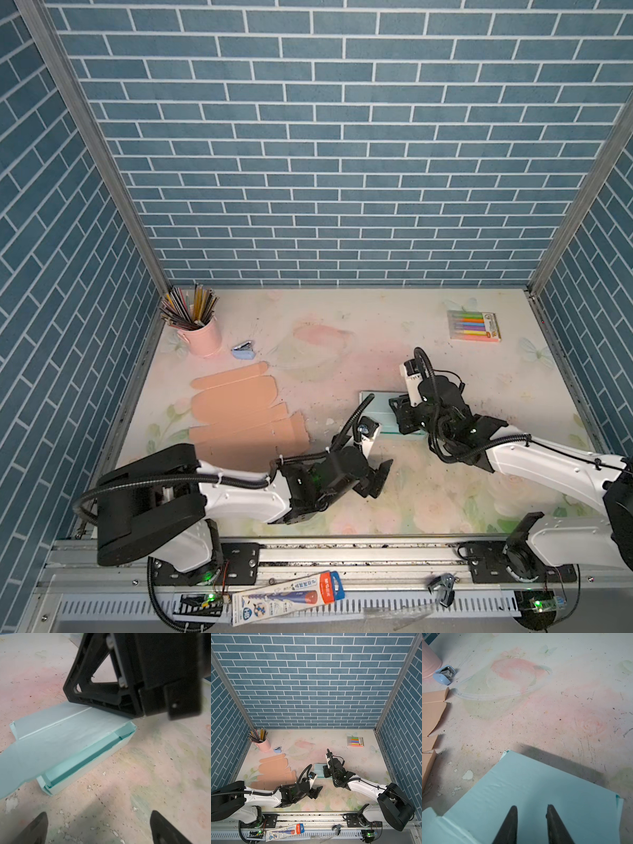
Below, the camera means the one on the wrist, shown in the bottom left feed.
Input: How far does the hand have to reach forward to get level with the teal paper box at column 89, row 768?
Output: 3.4 inches.
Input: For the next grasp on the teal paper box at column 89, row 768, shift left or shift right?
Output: left
